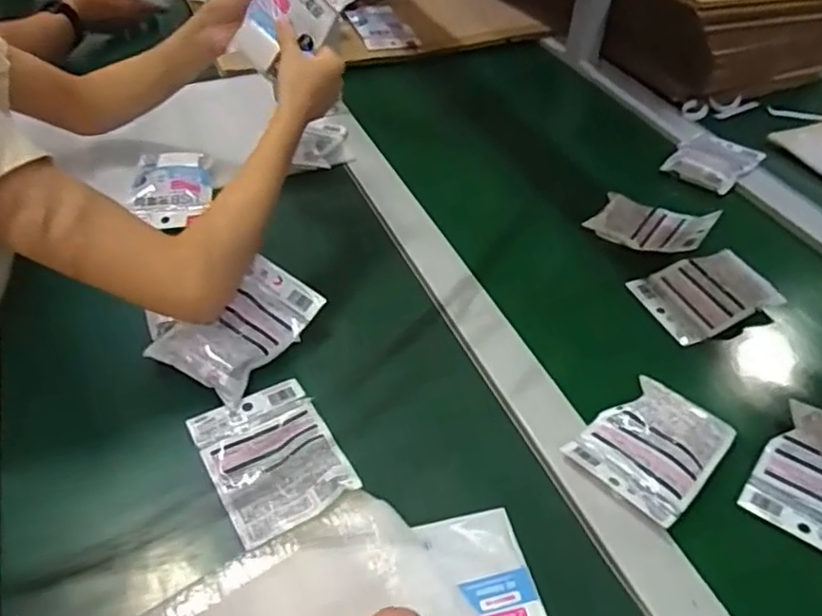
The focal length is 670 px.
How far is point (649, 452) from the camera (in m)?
0.55
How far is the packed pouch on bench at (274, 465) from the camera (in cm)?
53.5
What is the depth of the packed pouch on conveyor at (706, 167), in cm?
89.1
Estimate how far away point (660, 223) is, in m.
0.76
